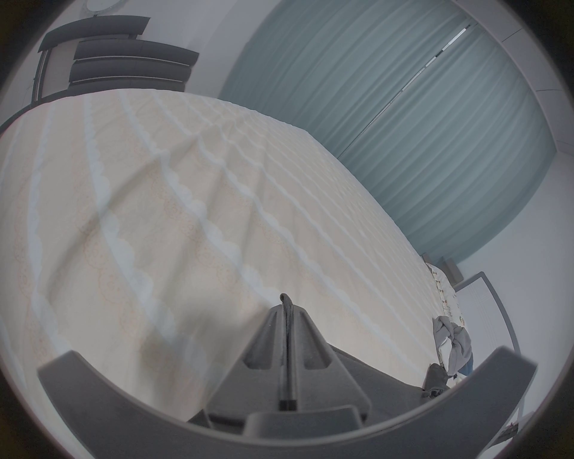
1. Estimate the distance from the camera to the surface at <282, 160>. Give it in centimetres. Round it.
36 cm.
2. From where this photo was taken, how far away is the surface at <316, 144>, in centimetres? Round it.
87 cm.
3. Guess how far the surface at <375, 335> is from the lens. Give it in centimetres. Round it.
18 cm.
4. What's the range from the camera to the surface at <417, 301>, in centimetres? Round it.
39 cm.
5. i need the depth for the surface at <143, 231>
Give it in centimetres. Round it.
10 cm.
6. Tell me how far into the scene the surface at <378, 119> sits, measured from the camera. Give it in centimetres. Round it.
99 cm.
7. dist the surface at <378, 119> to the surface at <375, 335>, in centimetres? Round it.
147 cm.
